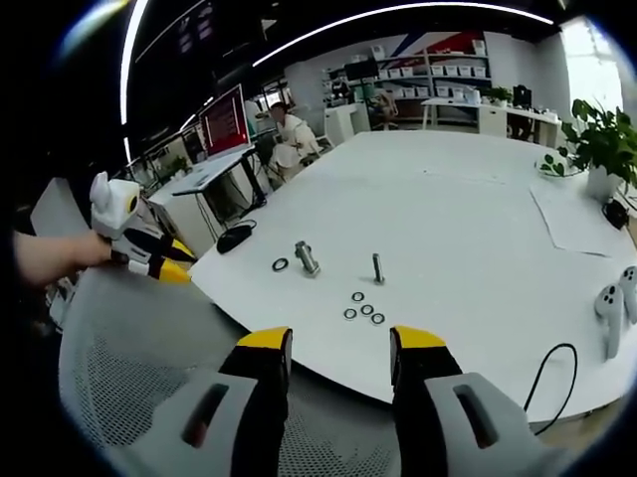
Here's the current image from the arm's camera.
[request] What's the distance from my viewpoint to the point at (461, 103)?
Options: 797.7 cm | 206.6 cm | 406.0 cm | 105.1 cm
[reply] 206.6 cm
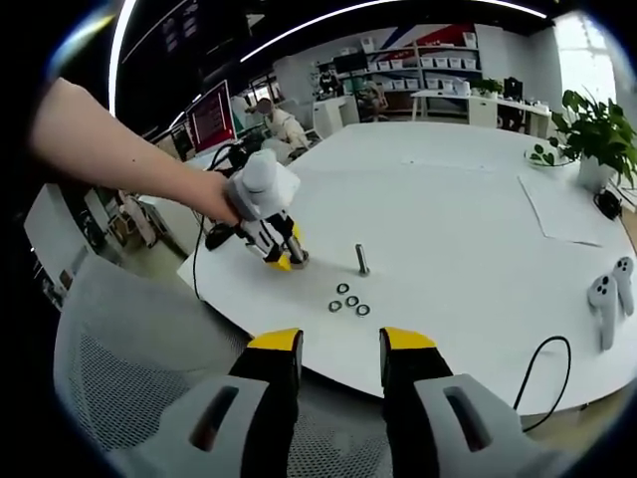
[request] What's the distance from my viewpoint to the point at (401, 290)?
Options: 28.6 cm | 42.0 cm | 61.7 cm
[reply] 28.6 cm
